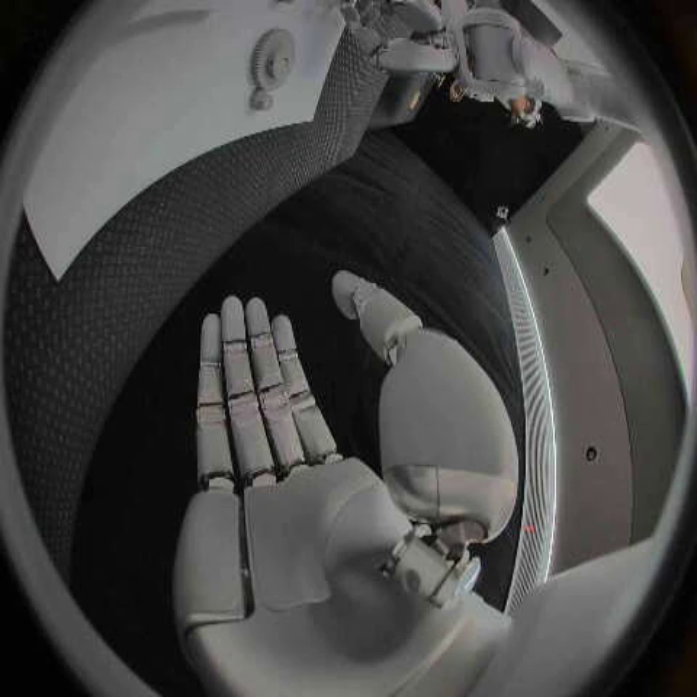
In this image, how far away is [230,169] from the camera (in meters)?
0.177

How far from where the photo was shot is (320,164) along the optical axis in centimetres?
42.6

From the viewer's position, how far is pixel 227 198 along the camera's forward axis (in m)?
0.204

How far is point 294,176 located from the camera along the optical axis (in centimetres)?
34.2

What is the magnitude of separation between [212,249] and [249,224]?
8.9 centimetres

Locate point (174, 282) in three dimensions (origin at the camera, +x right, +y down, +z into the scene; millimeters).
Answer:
(-212, -65, 184)

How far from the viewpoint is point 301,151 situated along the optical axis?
0.304m

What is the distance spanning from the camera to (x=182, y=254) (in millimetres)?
177

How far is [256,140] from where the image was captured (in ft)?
0.603

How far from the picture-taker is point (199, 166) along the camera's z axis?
133 mm

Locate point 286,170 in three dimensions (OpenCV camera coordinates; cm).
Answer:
(-10.8, -26.9, 30.3)

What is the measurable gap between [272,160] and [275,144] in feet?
0.079

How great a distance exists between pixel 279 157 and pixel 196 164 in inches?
6.75

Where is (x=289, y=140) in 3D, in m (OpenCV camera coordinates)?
(-0.090, -0.279, 0.249)

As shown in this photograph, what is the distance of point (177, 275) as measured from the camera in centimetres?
18.4
